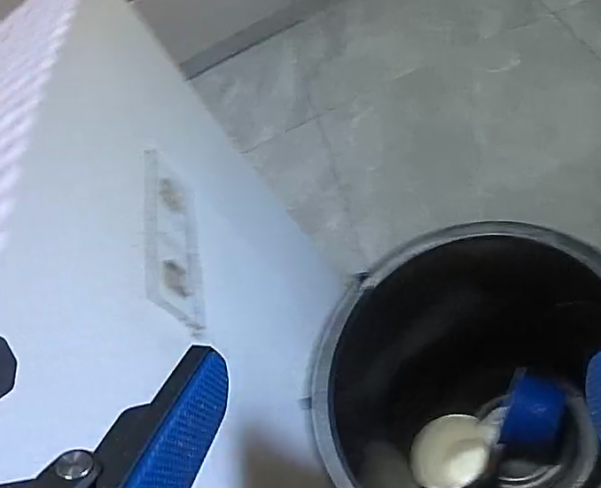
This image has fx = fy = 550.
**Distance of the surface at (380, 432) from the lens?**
The camera is 43.7 cm from the surface at (380, 432).

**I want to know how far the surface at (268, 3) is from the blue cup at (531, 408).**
Around 172.3 cm, point to point.

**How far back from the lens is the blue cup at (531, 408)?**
Close to 45.9 cm.

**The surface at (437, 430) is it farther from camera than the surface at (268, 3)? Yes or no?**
no

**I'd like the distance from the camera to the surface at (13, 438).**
It's roughly 23.8 cm from the lens.

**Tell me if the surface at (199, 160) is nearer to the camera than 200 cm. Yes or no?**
yes

